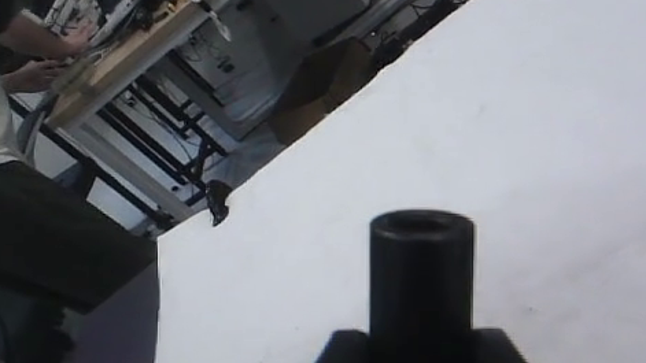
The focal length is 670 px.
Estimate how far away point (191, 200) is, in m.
2.779
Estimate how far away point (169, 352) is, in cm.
58.2
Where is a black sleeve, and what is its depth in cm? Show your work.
Position in the image: (419, 315)
Opposite edges: (369, 321), (471, 321)
Size in the image = 471 - 369 = 102 px
Physical size ≈ 1.7 cm
Distance = focal length · physical size / size in the image = 670 · 1.7 / 102 = 11.2 cm
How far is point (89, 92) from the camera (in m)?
1.694
